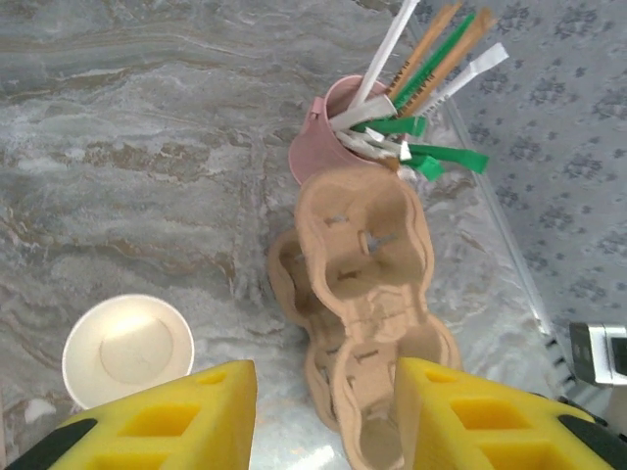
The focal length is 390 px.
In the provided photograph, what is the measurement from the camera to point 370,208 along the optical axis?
0.305 m

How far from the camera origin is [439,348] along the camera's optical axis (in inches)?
10.94

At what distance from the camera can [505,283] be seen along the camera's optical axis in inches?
21.77

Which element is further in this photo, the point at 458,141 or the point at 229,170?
the point at 458,141

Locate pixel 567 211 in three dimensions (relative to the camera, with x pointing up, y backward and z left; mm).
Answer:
(36, -558, -366)

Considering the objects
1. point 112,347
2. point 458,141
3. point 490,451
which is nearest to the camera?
point 490,451

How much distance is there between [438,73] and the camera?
0.358 m

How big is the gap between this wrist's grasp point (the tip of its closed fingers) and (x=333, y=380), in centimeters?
15.2

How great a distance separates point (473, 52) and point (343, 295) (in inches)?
20.86

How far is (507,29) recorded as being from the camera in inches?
21.63

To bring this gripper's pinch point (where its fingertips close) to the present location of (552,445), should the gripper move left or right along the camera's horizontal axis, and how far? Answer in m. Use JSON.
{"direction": "right", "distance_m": 0.033}

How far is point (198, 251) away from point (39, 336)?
0.155m

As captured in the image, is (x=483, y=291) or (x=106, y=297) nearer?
(x=106, y=297)

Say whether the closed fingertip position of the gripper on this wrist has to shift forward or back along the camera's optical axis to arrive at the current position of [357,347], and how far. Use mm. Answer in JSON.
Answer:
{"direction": "forward", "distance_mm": 178}

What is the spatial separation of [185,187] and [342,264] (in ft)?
0.689

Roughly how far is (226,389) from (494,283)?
54.4 cm

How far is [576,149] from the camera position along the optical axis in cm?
52.1

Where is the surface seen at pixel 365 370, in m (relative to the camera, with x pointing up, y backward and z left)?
(-0.105, -0.297, -0.037)

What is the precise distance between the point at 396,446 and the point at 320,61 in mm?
458

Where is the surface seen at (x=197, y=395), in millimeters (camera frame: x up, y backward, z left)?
(-30, -72, 23)

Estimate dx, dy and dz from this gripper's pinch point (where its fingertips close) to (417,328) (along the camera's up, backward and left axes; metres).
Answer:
(-0.033, -0.187, -0.071)

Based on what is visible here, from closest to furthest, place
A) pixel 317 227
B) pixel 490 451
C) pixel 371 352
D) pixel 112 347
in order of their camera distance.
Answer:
pixel 490 451, pixel 317 227, pixel 371 352, pixel 112 347

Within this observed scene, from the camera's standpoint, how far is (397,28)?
1.123 feet

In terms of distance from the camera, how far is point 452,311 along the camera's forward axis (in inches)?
19.92

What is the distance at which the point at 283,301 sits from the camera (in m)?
0.380

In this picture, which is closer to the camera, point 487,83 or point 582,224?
point 582,224

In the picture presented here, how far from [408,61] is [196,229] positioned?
0.272 metres
